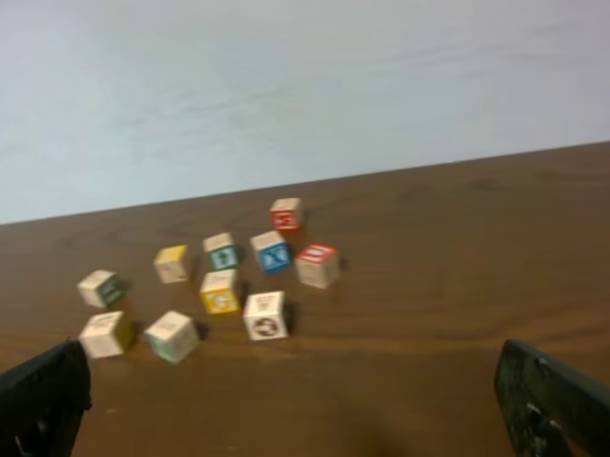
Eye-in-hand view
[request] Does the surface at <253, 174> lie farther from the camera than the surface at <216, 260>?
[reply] Yes.
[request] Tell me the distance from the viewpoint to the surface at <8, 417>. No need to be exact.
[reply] Maybe 7 cm.
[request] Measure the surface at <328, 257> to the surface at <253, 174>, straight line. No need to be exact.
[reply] Looks like 28 cm.
